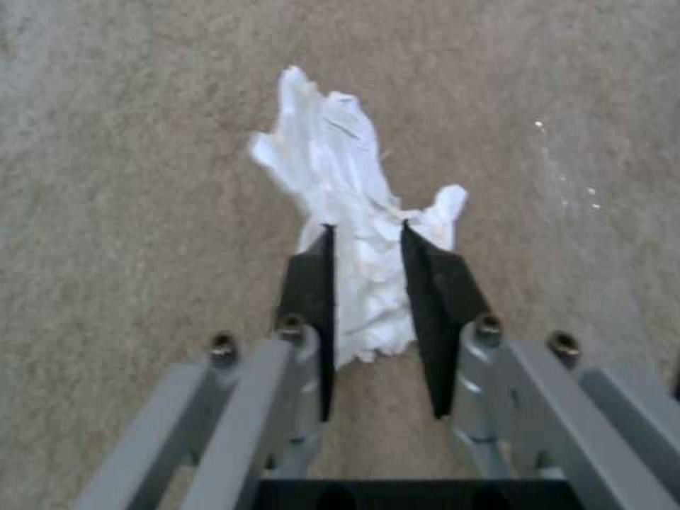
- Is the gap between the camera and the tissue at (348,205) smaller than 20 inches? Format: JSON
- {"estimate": true}
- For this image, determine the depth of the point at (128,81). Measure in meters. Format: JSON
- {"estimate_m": 0.197}
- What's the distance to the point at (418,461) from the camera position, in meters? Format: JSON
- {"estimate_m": 0.156}
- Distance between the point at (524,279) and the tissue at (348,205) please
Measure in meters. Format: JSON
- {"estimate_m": 0.096}
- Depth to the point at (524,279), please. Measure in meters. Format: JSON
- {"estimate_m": 0.178}
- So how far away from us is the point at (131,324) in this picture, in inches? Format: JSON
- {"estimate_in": 6.5}
